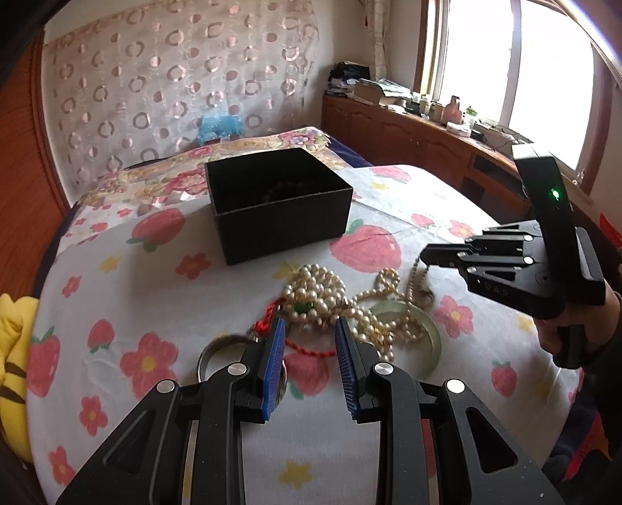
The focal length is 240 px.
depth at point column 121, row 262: 20.5 cm
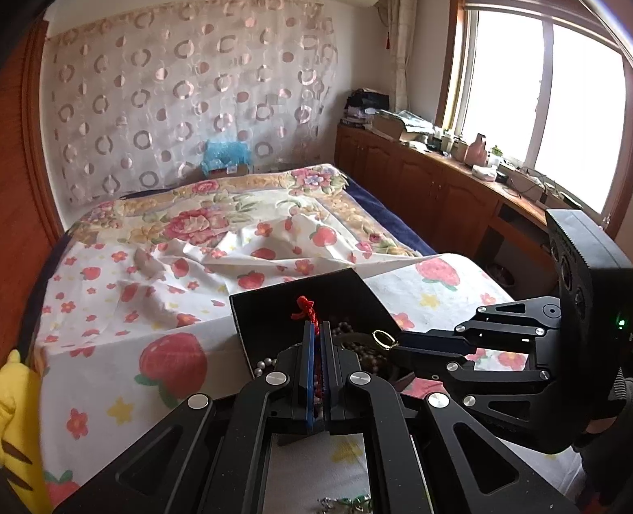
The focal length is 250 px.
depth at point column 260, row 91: 154.8 cm
